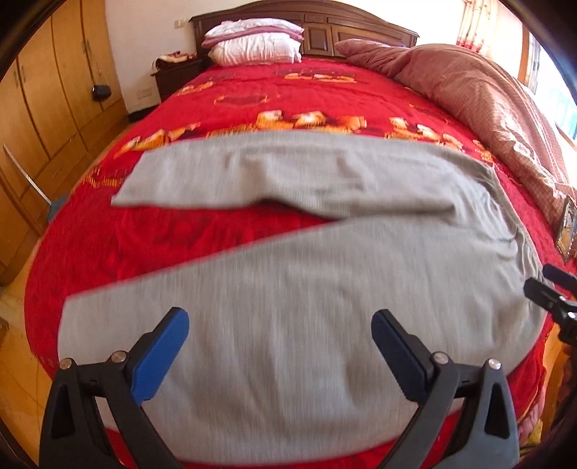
How far is the grey sweatpants @ [288, 288] from me, looking through this camera?
Answer:
14.9 cm
distance camera the red bedspread @ [108, 245]
Answer:
18.3 cm
How far is the spot at pixel [297, 361] from where the picture was taken?
Answer:
12.6 cm
distance camera the spot at pixel [456, 254]
Answer:
16.2 cm
I need to know which is nearer the camera, the spot at pixel [254, 278] or the spot at pixel [236, 134].
Answer:
the spot at pixel [254, 278]
How far does the camera sit from the spot at pixel [449, 172]?
Answer:
24.5 cm
Is the distance from the camera to the spot at pixel [310, 101] greater than the distance to the spot at pixel [154, 205]? Answer yes or no.
Answer:
yes
